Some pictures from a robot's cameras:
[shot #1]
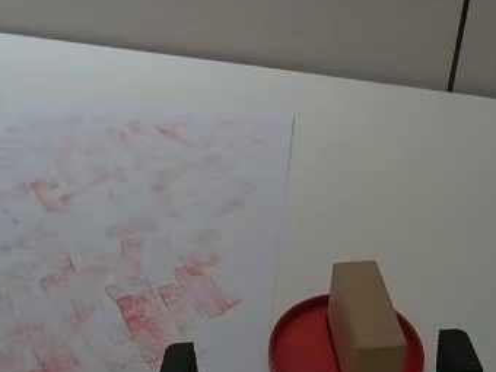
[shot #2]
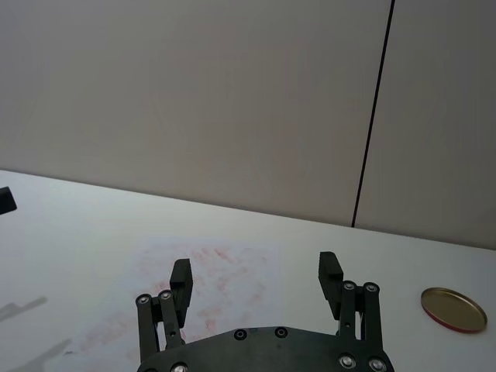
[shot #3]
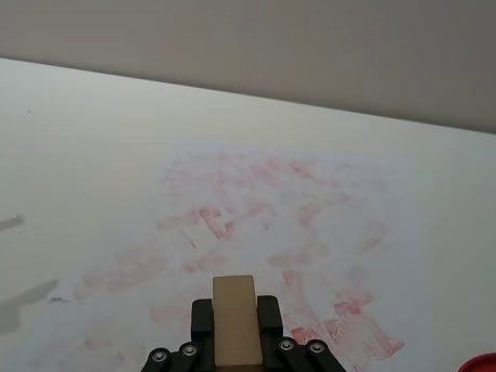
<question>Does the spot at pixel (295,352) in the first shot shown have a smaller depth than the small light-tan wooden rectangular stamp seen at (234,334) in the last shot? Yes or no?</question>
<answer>No.</answer>
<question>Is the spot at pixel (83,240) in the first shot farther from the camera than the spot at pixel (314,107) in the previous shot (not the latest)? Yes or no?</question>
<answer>No.</answer>
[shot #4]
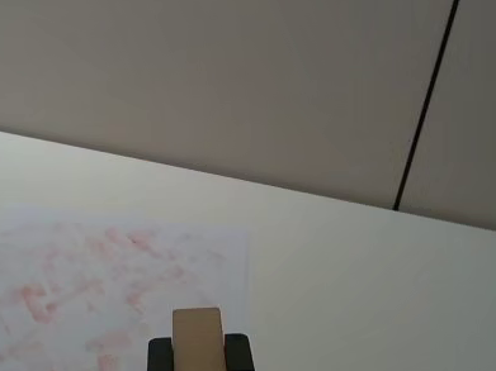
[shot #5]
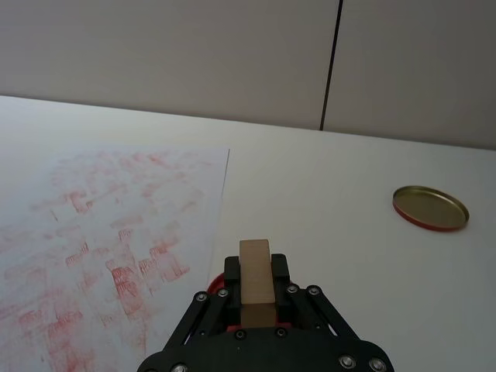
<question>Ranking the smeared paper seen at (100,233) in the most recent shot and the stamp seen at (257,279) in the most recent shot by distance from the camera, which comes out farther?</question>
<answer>The smeared paper.</answer>
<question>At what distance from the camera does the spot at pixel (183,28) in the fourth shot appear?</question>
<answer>~0.444m.</answer>
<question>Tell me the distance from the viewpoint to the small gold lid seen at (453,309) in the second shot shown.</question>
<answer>~0.349m.</answer>
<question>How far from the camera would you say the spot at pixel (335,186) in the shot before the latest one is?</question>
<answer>~0.473m.</answer>
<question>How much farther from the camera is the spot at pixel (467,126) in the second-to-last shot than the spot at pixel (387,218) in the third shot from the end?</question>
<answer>0.121m.</answer>
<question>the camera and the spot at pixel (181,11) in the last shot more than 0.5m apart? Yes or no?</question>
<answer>No.</answer>
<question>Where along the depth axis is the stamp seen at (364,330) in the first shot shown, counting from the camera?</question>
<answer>~0.198m.</answer>
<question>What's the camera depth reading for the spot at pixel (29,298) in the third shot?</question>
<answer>~0.241m.</answer>
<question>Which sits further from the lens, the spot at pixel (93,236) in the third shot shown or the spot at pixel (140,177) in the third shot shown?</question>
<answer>The spot at pixel (140,177) in the third shot shown.</answer>
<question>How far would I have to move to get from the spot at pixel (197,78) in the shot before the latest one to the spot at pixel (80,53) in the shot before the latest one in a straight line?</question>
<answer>~0.120m.</answer>
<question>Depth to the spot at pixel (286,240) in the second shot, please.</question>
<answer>~0.475m.</answer>
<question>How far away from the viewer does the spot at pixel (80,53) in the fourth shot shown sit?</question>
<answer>~0.477m.</answer>
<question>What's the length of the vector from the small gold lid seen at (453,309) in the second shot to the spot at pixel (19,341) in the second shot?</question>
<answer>~0.469m.</answer>
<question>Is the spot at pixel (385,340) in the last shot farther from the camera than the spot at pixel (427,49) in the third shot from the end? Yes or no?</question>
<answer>No.</answer>
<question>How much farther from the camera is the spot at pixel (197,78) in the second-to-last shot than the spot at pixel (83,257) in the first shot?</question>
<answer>0.162m.</answer>
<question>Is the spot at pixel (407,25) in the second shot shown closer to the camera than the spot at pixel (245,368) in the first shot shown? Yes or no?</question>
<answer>No.</answer>
